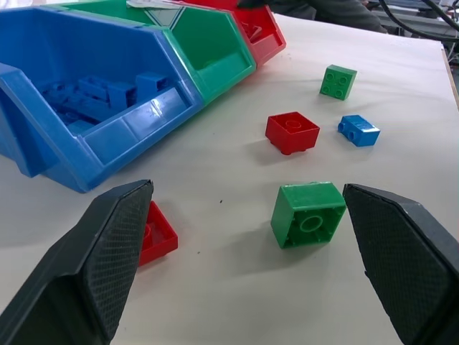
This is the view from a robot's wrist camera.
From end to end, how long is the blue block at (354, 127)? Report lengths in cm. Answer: 3.7
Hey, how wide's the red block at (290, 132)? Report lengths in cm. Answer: 4.4
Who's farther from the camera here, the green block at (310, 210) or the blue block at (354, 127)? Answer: blue block
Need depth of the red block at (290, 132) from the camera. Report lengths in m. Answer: 0.236
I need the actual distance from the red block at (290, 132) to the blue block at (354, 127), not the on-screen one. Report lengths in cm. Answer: 6.8
